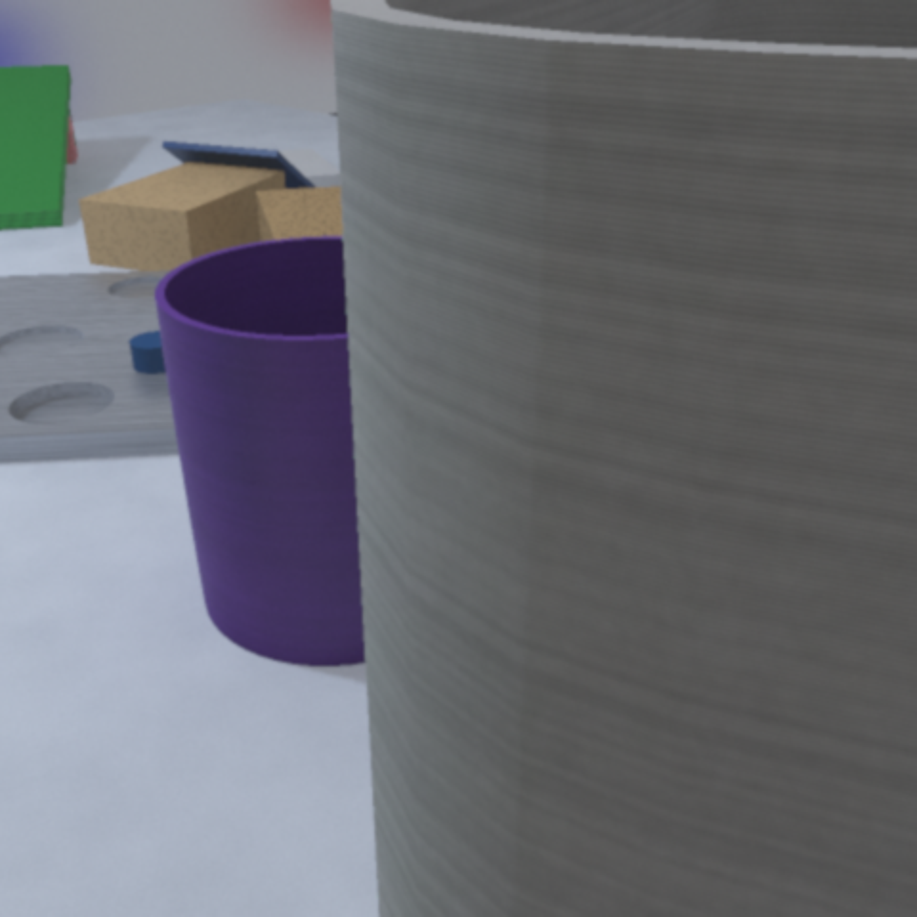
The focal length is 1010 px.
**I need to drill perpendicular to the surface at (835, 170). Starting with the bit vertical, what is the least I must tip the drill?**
90°.

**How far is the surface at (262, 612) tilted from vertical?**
2°.

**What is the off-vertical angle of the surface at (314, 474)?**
1°.

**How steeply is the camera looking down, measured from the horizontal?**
28°.

